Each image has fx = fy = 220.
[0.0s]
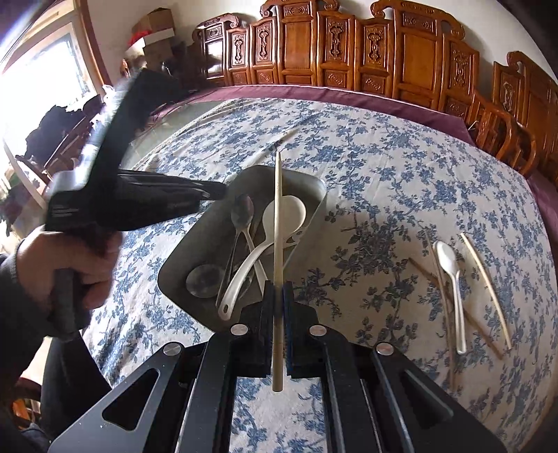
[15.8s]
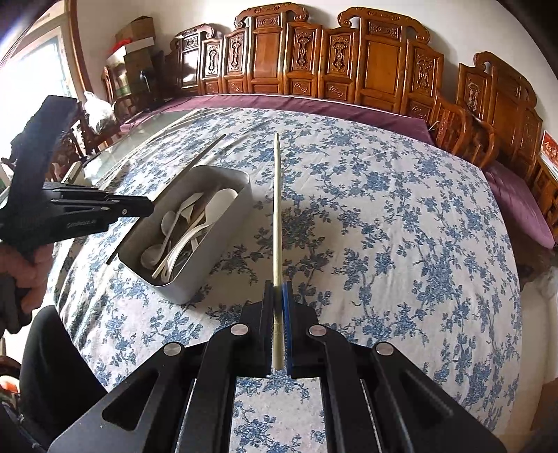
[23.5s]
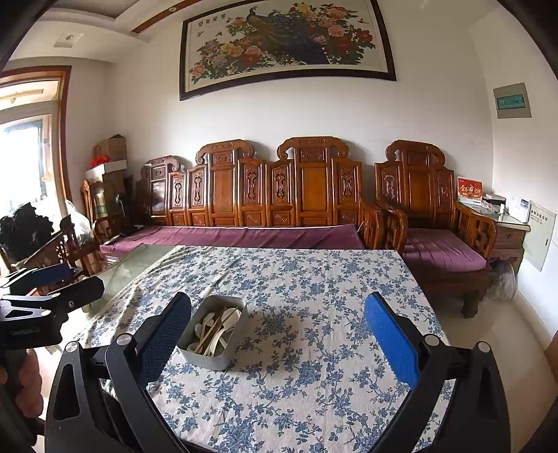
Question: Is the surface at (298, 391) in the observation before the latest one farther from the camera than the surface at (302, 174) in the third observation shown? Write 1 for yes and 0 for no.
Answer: 0

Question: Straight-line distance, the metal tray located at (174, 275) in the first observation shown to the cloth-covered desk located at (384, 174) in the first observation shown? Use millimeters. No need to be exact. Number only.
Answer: 351

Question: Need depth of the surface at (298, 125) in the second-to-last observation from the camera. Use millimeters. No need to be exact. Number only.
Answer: 537

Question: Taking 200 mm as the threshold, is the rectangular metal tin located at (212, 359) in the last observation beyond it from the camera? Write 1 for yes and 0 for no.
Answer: 1

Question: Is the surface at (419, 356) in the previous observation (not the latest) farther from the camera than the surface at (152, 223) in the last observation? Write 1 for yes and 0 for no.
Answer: 0

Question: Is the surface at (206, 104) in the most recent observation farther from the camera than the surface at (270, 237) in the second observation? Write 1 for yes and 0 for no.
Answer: 1

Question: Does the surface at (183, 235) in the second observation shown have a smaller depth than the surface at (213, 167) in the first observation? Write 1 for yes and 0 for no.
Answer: 1

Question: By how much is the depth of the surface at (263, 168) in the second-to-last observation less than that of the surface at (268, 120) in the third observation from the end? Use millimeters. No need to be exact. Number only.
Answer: 98

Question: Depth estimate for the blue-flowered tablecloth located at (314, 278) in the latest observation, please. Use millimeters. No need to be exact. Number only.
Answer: 720

